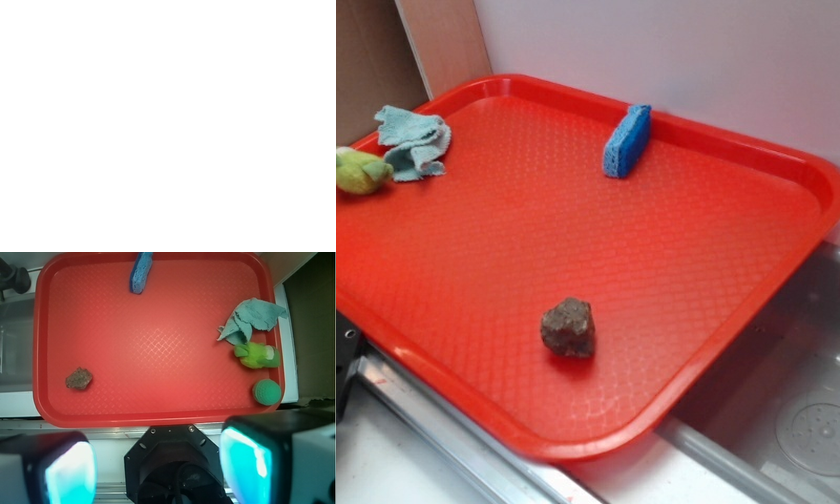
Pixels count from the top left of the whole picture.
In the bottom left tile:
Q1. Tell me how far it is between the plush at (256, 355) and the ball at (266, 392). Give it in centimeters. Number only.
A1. 5.7

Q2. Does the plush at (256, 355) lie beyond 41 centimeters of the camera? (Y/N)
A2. N

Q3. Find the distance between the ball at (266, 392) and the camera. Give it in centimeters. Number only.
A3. 25.4

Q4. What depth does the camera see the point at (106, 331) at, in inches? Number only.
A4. 11.2

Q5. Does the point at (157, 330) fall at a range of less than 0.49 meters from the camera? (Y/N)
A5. Y

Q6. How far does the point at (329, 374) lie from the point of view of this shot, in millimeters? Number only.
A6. 233

